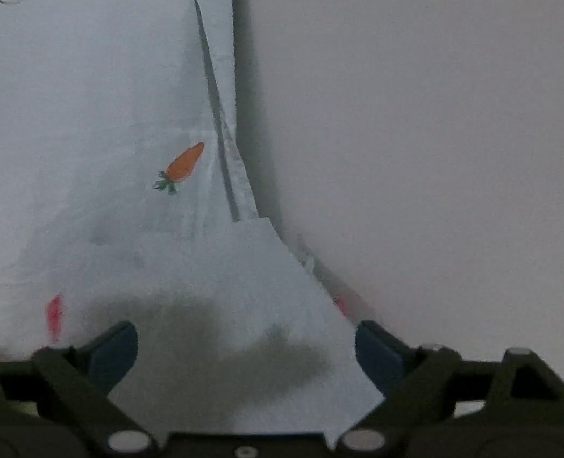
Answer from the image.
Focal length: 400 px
Compute the depth of the spot at pixel [50, 121] in camera coordinates. Give it in cm. No need to be exact. Reply in plain English.
About 29 cm from the camera.
Compute the depth of the spot at pixel [176, 139] in camera coordinates. Give it in cm. No need to be exact. Reply in plain English.
About 38 cm from the camera.
Compute the depth of the spot at pixel [255, 179] in camera coordinates. Give it in cm. No need to be exact. Reply in plain English.
About 43 cm from the camera.
Compute the depth of the spot at pixel [380, 219] in camera coordinates. Give it in cm. No need to be exact. Reply in plain English.
About 31 cm from the camera.
Compute the depth of the spot at pixel [215, 20] in camera coordinates. Give it in cm. No need to be exact. Reply in plain English.
About 32 cm from the camera.
Compute the depth of the spot at pixel [425, 335] in camera coordinates. Give it in cm. No need to be exact. Reply in plain English.
About 32 cm from the camera.
How far off is the spot at pixel [437, 95] from whoever took this picture? Give it in cm. No need to be exact. Reply in plain English.
About 23 cm from the camera.
